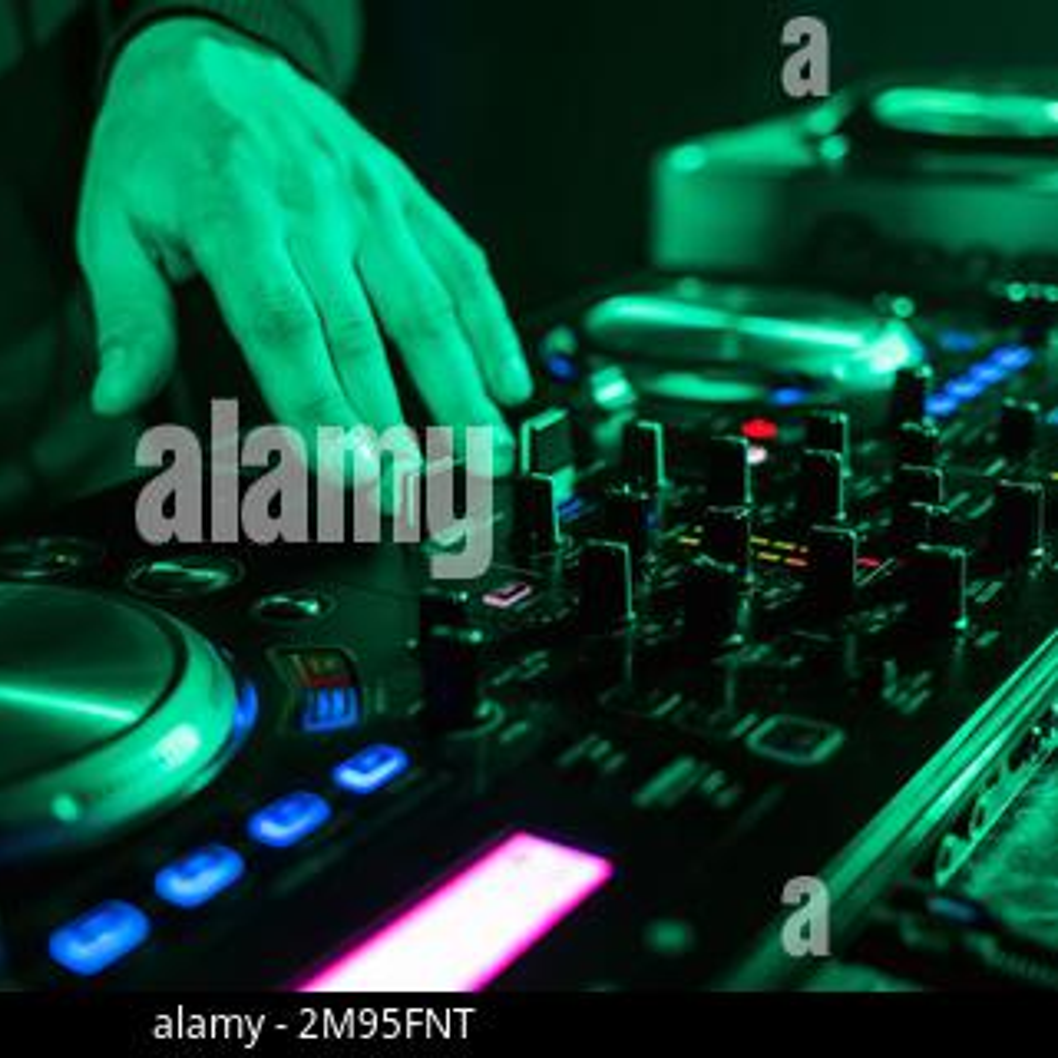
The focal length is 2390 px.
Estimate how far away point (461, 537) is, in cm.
72.7
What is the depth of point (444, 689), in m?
0.594
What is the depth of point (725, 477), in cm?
73.5
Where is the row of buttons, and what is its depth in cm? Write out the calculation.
Pixel: (216, 864)
Edges: (54, 960), (401, 752)
Span in the image = √((401 − 54)² + (960 − 752)²) = 405 px
Physical span ≈ 9.1 cm
Depth = focal length × physical span ÷ span in the image = 2390 × 9.1 ÷ 405 = 53.7 cm
